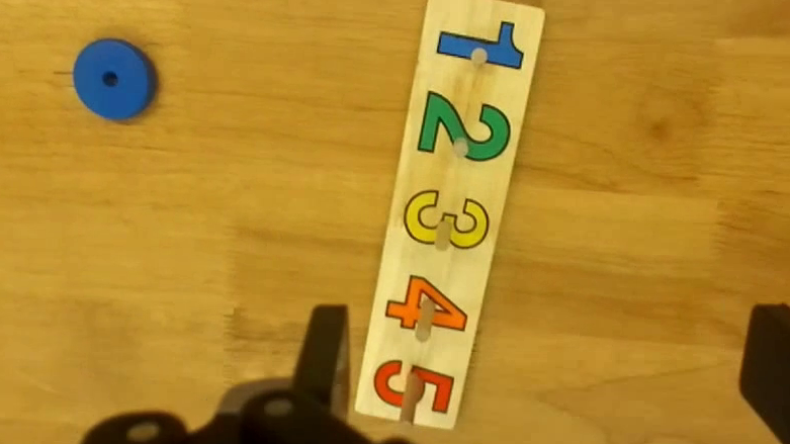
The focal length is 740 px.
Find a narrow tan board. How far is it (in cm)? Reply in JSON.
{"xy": [468, 185], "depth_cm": 36.5}
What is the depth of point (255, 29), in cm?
35.6
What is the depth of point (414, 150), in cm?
36.1
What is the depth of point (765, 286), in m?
0.373
